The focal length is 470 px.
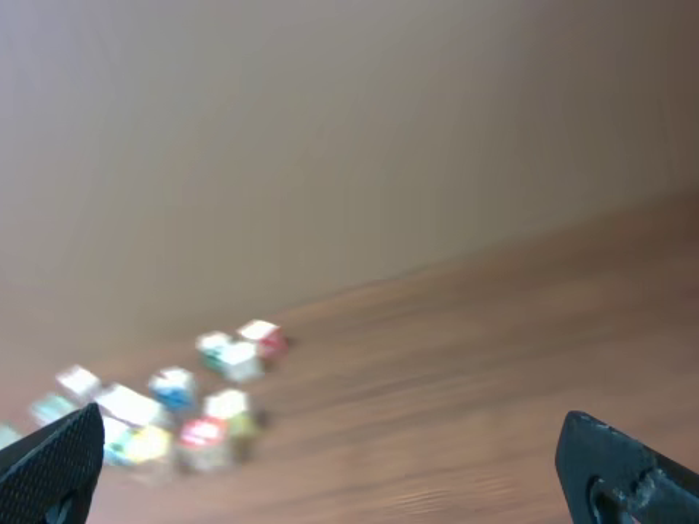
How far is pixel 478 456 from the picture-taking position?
13.26 inches

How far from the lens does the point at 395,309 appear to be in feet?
1.869

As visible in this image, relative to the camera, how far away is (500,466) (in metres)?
0.324

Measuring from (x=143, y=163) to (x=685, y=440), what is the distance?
59.5 cm

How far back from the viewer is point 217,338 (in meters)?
0.571

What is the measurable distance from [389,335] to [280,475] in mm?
196

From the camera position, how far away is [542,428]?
343 millimetres

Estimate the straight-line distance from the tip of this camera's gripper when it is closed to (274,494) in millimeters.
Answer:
307

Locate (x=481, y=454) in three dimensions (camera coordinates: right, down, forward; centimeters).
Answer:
(9.3, 13.7, 33.8)

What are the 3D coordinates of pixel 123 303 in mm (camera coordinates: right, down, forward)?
(-318, 58, 648)

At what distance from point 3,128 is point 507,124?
2.032 feet

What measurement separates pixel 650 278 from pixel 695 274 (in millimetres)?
36

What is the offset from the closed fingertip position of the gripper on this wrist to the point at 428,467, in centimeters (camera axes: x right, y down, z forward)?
(6.1, 11.3, 24.5)

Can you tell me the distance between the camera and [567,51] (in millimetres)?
559

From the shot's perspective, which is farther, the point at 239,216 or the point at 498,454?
the point at 239,216

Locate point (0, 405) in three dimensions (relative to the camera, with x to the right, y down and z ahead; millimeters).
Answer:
(-503, 207, 655)

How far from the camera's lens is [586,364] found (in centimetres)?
39.1

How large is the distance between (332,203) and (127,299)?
1.042 ft

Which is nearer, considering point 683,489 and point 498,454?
point 683,489

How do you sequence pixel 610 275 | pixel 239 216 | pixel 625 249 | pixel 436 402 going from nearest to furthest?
1. pixel 436 402
2. pixel 610 275
3. pixel 625 249
4. pixel 239 216

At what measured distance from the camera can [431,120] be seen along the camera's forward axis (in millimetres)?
579

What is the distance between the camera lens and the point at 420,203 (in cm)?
61.6

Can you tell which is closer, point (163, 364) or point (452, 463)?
point (452, 463)

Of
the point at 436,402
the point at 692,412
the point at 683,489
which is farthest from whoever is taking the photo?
the point at 436,402

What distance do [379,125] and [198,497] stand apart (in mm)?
441

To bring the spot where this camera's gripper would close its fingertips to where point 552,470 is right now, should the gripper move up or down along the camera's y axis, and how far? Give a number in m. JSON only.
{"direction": "down", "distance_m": 0.101}

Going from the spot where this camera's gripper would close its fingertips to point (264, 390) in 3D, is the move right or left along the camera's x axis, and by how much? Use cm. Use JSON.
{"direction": "left", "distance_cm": 8.5}
